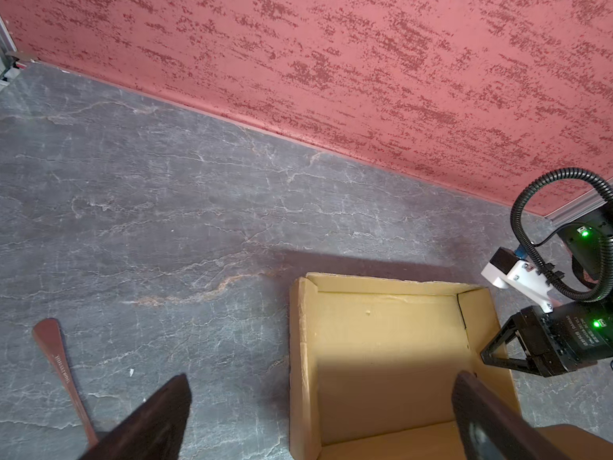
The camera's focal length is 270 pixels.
the box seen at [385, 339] offset left or right of the fingertips:
right: 8.8 cm
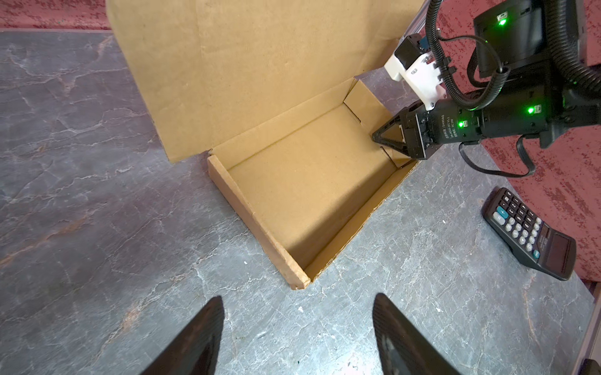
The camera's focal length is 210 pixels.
the box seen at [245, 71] offset left or right of the fingertips:
left: 4.1 cm
